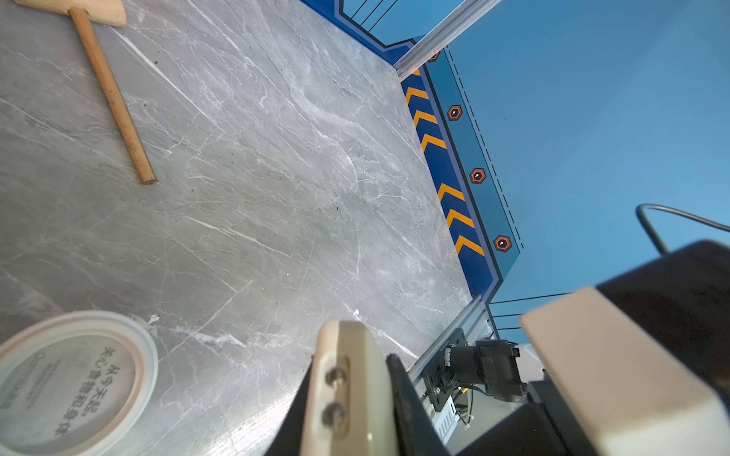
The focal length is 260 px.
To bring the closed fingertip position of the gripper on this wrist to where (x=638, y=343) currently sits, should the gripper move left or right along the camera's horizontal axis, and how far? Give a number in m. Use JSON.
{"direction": "right", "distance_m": 0.059}

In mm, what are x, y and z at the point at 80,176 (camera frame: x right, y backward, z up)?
(-226, -210, 36)

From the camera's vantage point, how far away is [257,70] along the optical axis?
1.267ft

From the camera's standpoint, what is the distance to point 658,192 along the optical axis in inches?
21.32

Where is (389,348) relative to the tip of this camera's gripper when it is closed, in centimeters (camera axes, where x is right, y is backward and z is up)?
(5.7, -32.6, -14.1)

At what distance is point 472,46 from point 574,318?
0.896 meters

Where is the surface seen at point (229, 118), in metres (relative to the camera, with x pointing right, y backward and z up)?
(-0.161, -0.327, 0.125)

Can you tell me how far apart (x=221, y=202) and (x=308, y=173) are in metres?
0.147

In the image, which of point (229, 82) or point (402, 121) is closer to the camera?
point (229, 82)

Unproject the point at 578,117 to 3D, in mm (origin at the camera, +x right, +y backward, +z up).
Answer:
(536, -612, 237)

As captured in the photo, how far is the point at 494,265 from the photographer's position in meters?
0.755

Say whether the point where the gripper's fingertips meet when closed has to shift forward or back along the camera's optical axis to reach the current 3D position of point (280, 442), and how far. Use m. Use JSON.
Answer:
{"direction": "back", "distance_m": 0.034}

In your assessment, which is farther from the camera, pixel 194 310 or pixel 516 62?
pixel 516 62

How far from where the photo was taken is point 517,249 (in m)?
0.714

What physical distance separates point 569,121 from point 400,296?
23.01 inches

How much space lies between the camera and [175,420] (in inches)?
8.25

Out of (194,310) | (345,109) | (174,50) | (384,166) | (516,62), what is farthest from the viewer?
(516,62)

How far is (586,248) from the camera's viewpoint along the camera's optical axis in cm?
62.3

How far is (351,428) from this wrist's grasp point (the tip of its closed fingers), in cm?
4.1

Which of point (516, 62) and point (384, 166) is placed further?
point (516, 62)

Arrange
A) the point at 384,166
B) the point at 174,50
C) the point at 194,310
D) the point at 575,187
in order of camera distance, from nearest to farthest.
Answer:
the point at 194,310
the point at 174,50
the point at 384,166
the point at 575,187

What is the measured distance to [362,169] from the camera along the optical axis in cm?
51.4

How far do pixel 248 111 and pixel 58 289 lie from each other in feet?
0.856

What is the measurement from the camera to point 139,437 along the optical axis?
0.631 feet

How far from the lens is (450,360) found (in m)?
0.506

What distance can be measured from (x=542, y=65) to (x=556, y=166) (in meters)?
0.241

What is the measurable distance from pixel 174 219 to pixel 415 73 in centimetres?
85.3
